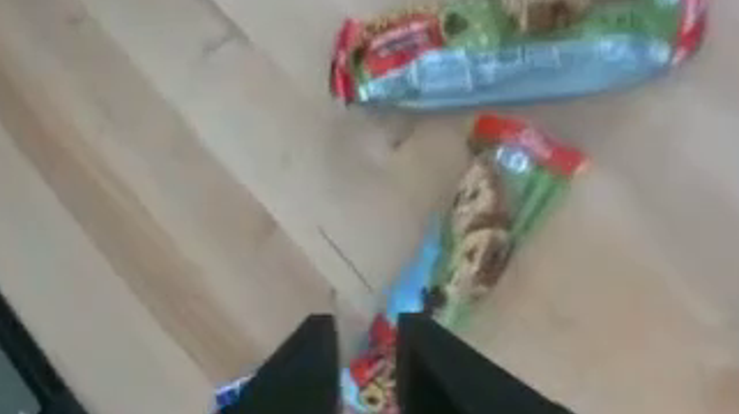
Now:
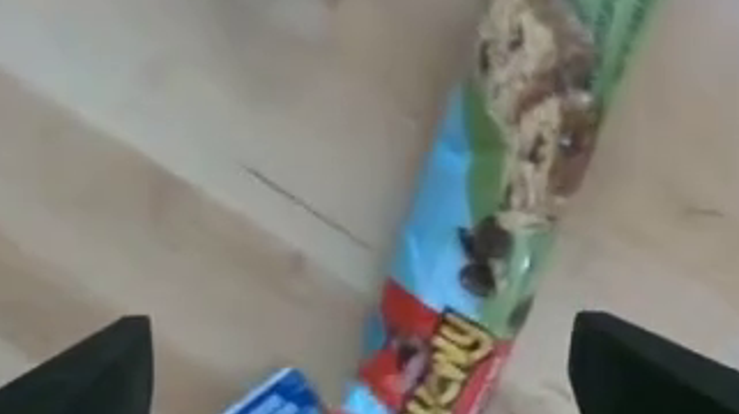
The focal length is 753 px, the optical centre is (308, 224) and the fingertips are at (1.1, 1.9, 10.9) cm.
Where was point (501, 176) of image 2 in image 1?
[450, 264]
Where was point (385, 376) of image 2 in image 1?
[361, 368]
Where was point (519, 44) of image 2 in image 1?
[475, 196]
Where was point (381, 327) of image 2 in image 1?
[367, 340]
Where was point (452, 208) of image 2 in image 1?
[422, 276]
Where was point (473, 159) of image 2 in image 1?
[440, 252]
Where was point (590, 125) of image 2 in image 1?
[506, 250]
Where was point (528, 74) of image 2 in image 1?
[477, 213]
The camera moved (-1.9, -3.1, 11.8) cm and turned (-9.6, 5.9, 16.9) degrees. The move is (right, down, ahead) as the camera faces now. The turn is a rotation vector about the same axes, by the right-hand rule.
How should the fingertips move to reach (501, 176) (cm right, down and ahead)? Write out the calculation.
Match in image 1: (450, 264)
Lens distortion: small
Corrected for the turn = (450, 264) rotated by (9.6, -5.9, -16.9) degrees = (360, 108)
Shift in x = 360 − 501 = -141 px
Pixels from centre = 360 − 308 = 52 px
Depth = (focal length × move right − pixels from centre × move ahead) ÷ shift = (753 × (-1.9) − 52 × 11.8) ÷ (-141) = (-1430.7 − 613.6) ÷ (-141) = -2044.3 ÷ (-141) = 14.5 cm
Right of the camera = (x − centre x) × depth ÷ focal length = (501 − 308) × 14.5 ÷ 753 = 3.7 cm
Down from the camera = (y − centre y) × depth ÷ focal length = (176 − 224) × 14.5 ÷ 753 = -0.9 cm
From the fingertips = (right, down, depth) − fingertips = (3.7, -0.9, 14.5) − (1.1, 1.9, 10.9) = (2.6, -2.8, 3.6) cm
Between the fingers? no
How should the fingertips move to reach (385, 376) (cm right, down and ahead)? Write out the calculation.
Match in image 1: (361, 368)
Lens distortion: small
Corrected for the turn = (361, 368) rotated by (9.6, -5.9, -16.9) degrees = (305, 232)
Shift in y = 232 − 376 = -144 px
Pixels from centre = 232 − 224 = 8 px
Depth = (focal length × move down − pixels from centre × move ahead) ÷ shift = (753 × (-3.1) − 8 × 11.8) ÷ (-144) = (-2334.3 − 94.4) ÷ (-144) = -2428.7 ÷ (-144) = 16.9 cm
Right of the camera = (x − centre x) × depth ÷ focal length = (385 − 308) × 16.9 ÷ 753 = 1.7 cm
Down from the camera = (y − centre y) × depth ÷ focal length = (376 − 224) × 16.9 ÷ 753 = 3.4 cm
From the fingertips = (right, down, depth) − fingertips = (1.7, 3.4, 16.9) − (1.1, 1.9, 10.9) = (0.6, 1.5, 6.0) cm
Between the fingers? no
